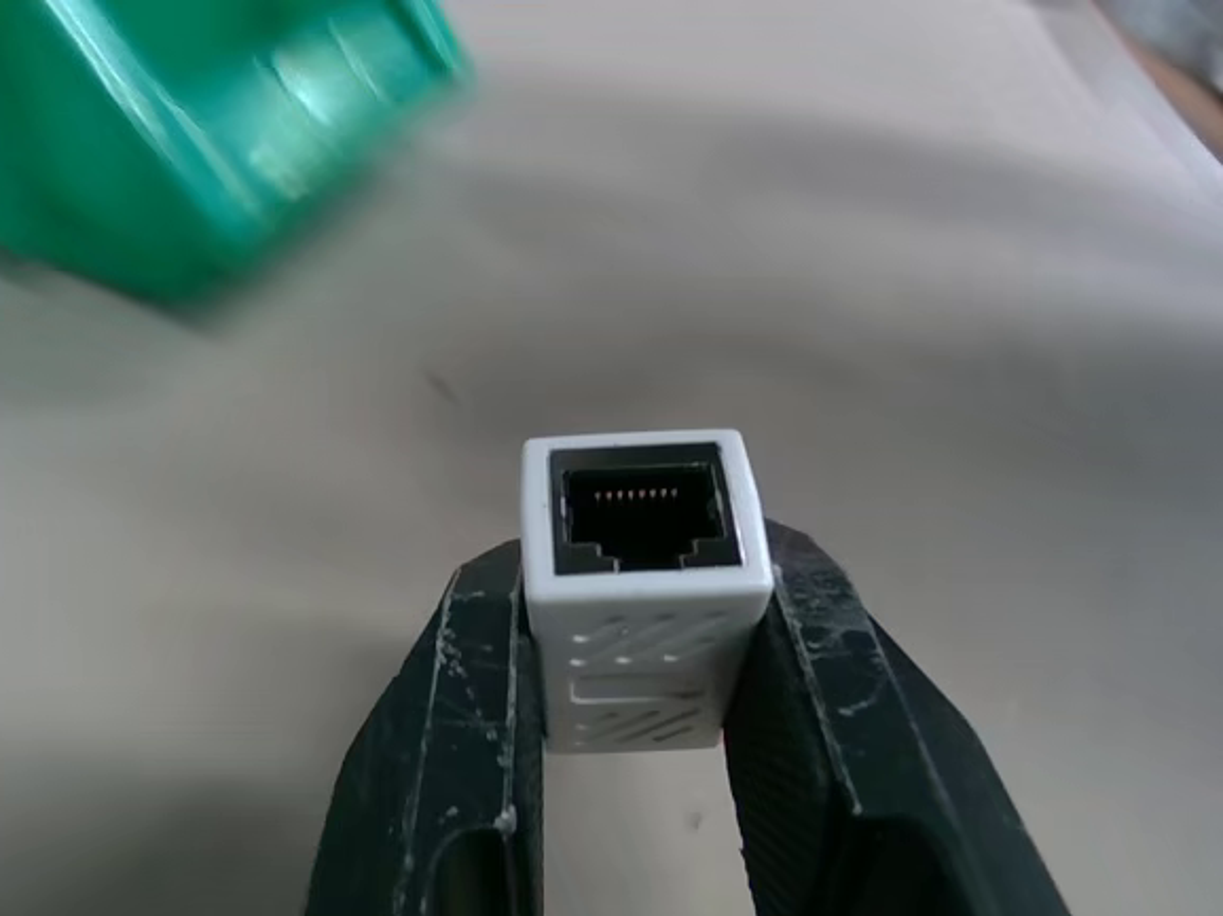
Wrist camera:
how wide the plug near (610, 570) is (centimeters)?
2.1 cm
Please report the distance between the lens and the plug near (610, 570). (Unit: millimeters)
73 mm
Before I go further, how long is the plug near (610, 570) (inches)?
1.3 in
